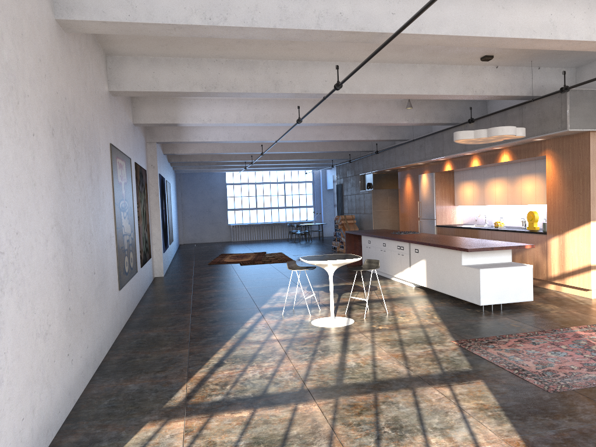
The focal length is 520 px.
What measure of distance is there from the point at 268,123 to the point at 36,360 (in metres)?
8.00

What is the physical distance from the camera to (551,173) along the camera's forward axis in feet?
30.0

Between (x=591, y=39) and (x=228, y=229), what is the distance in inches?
873

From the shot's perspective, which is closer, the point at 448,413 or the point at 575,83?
the point at 448,413

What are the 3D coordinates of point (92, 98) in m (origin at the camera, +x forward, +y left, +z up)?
(6.22, 2.74, 1.65)

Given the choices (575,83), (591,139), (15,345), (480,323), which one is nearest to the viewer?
(15,345)

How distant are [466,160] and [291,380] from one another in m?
8.48

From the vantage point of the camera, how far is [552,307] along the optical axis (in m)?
7.93

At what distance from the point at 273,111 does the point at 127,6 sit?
20.4 ft

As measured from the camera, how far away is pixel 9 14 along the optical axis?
11.3ft

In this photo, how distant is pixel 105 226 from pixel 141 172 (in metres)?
4.99

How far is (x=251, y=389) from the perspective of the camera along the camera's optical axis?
4840 mm

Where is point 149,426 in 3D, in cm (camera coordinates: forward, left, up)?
(410, 135, -153)

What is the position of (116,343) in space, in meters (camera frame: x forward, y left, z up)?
(6.73, 2.65, -1.42)

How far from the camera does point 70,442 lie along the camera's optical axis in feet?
12.7

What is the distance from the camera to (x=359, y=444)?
12.0ft

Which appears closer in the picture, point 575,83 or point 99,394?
point 99,394

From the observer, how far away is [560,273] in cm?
905

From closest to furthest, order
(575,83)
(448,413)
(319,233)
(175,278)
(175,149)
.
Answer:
(448,413)
(575,83)
(175,278)
(175,149)
(319,233)

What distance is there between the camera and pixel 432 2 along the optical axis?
166 inches

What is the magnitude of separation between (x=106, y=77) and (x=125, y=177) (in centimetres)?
188

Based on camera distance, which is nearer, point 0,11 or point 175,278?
point 0,11

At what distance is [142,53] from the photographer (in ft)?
24.2
